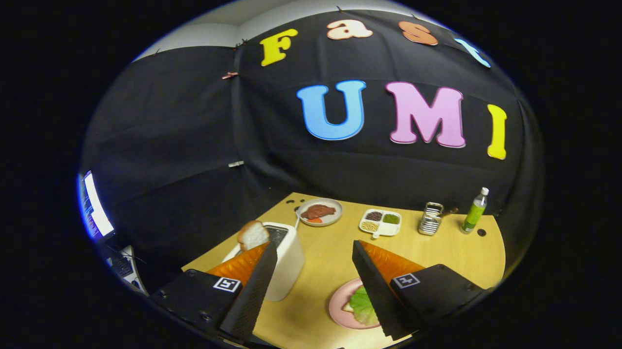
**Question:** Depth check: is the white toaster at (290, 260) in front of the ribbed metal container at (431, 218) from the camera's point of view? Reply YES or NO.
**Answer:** YES

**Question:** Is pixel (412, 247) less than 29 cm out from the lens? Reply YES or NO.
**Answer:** NO

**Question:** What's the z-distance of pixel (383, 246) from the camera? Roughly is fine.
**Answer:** approximately 44 cm

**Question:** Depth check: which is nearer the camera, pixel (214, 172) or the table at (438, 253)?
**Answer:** the table at (438, 253)

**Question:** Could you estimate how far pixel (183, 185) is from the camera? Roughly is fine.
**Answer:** approximately 65 cm

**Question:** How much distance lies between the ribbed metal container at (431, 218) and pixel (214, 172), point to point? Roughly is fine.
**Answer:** approximately 108 cm

